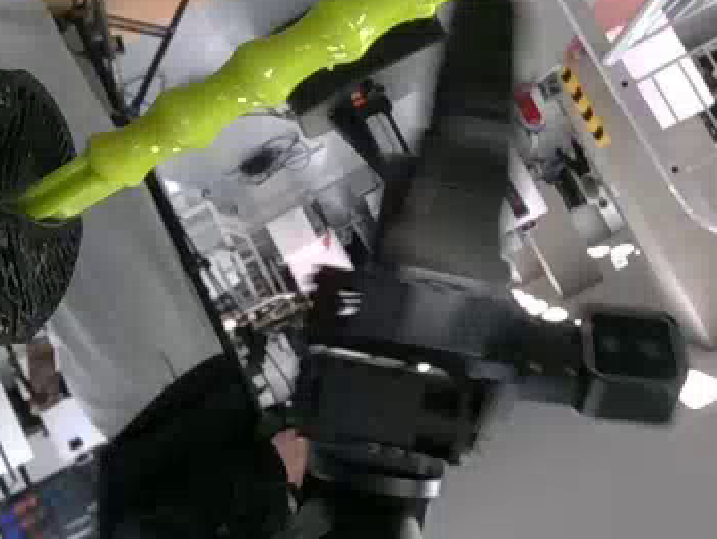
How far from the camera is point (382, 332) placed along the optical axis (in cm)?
31.6

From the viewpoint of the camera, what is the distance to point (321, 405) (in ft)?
1.076

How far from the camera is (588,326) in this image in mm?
336

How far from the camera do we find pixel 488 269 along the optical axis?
313mm

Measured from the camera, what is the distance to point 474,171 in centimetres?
30.2
